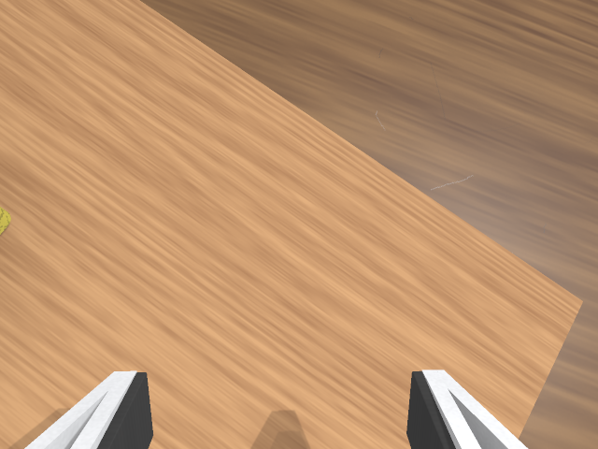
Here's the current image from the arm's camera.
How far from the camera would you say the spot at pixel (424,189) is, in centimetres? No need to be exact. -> 19
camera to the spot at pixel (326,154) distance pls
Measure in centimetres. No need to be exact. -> 19
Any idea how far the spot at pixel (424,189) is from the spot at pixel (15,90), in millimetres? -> 164
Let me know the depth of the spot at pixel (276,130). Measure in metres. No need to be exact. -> 0.19
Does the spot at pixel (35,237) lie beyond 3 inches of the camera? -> Yes.
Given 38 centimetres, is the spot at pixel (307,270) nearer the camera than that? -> Yes.
